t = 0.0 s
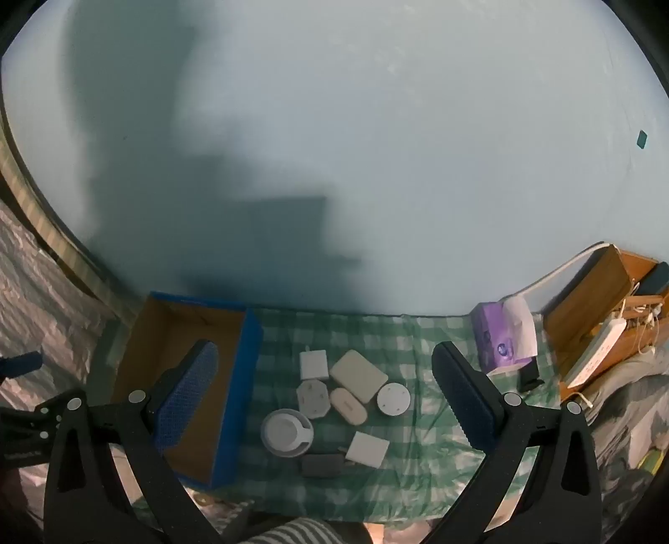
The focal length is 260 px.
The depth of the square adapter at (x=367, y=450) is 343mm.
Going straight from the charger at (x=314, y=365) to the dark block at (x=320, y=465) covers 174mm.
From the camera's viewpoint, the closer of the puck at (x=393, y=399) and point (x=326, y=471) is point (x=326, y=471).
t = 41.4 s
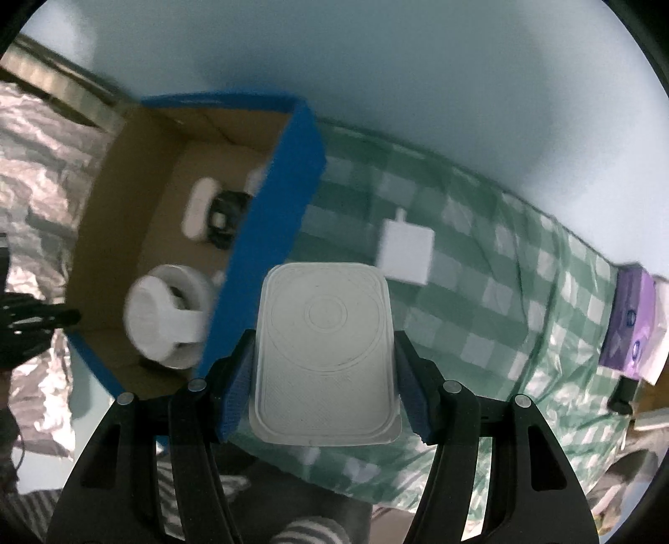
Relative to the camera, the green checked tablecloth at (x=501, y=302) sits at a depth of 220mm.
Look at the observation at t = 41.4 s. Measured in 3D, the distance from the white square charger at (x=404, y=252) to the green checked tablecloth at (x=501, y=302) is 122mm.
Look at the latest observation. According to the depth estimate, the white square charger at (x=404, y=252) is 218mm from the camera.
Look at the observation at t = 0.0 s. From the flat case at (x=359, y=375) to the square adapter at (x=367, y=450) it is 133mm.
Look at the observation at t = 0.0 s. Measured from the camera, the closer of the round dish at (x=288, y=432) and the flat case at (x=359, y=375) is the round dish.
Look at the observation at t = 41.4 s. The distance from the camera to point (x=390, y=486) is 217mm.
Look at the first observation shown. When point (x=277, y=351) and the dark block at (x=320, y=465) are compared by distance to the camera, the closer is the dark block at (x=320, y=465).
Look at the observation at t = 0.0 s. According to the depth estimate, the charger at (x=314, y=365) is 423mm from the camera.
